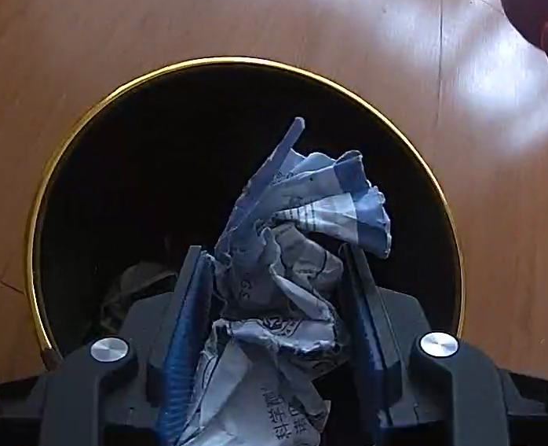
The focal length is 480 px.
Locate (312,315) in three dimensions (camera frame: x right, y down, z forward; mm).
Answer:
(8, 20, 102)

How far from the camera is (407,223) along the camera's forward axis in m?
0.32

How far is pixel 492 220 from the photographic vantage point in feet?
2.13

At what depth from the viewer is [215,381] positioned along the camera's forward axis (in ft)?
0.33

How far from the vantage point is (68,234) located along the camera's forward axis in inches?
10.62

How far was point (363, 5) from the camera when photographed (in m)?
0.72

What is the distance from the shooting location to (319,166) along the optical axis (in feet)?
0.40

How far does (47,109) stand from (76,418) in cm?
50.8

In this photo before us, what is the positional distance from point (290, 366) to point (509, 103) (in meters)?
0.81

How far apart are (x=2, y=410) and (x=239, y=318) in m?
0.06

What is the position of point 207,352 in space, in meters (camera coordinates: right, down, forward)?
(-0.014, 0.029, 0.102)

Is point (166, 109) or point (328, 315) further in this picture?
point (166, 109)

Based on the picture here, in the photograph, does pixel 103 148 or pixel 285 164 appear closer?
pixel 285 164

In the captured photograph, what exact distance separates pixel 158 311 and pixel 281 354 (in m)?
0.03

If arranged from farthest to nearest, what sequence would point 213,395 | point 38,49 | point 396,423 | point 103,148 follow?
point 38,49
point 103,148
point 213,395
point 396,423

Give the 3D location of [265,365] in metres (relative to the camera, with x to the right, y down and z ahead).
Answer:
(-0.002, 0.031, 0.101)

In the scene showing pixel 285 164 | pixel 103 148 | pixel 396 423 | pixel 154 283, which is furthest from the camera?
pixel 154 283

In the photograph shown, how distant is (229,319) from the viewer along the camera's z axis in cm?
10.7

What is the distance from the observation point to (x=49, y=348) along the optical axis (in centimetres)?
19.5

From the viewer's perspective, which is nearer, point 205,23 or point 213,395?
point 213,395

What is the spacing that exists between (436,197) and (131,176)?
213 mm

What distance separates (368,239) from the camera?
0.365 feet

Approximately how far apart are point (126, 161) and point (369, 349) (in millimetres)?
266
